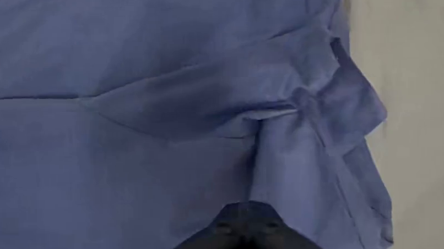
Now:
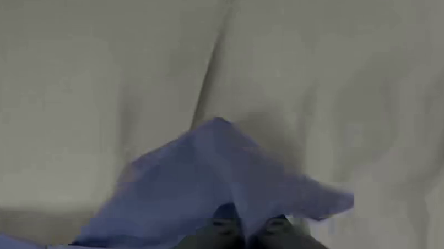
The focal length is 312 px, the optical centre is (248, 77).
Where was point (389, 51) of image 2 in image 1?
out of view
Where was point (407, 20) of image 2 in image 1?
out of view
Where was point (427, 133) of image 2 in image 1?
out of view
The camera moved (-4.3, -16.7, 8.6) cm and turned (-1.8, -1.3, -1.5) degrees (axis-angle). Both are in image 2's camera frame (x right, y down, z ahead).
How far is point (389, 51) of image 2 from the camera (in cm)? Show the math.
Match in image 1: out of view, so can't triangulate
Depth by eye ≈ 23.7 cm
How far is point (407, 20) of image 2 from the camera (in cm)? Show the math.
Match in image 1: out of view, so can't triangulate
Depth by eye ≈ 24.9 cm
